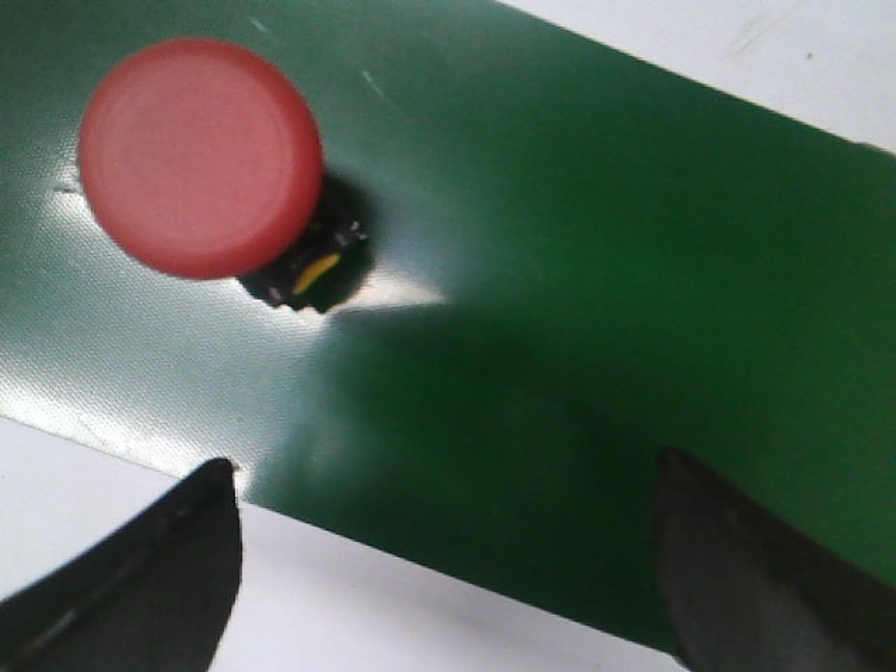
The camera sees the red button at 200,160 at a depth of 0.098 m.
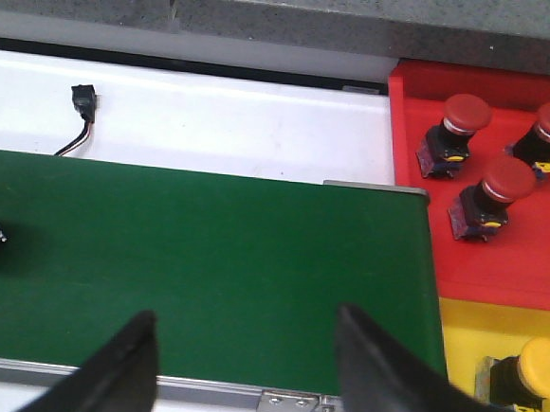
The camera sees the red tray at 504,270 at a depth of 0.386 m.
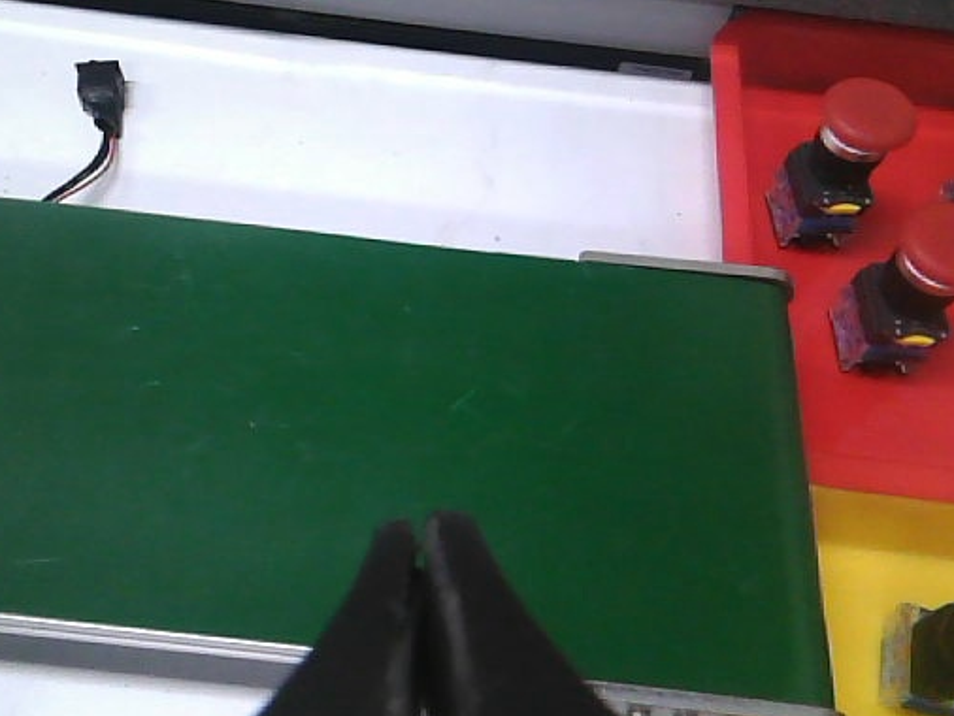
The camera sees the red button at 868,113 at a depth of 0.372 m.
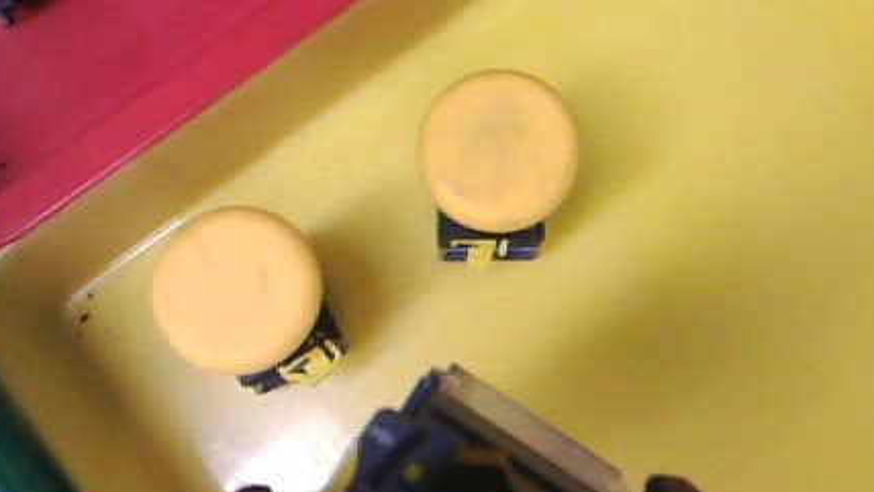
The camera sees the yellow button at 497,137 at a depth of 0.233 m.
